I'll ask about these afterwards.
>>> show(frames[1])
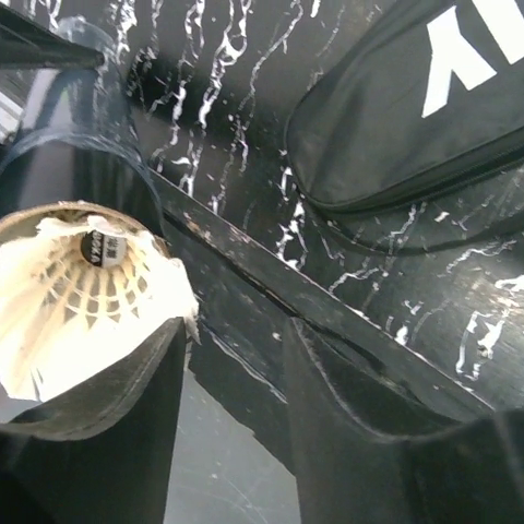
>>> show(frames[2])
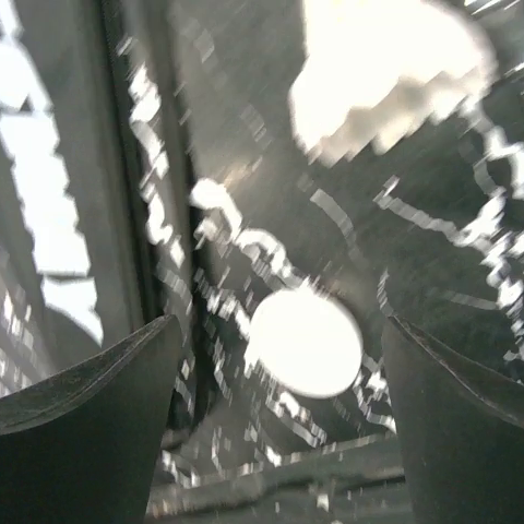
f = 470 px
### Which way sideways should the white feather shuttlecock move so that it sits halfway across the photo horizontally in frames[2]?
Left

